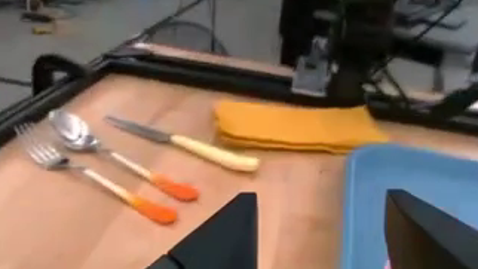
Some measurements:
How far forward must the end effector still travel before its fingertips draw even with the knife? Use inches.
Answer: 15.0
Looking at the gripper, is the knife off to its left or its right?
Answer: left
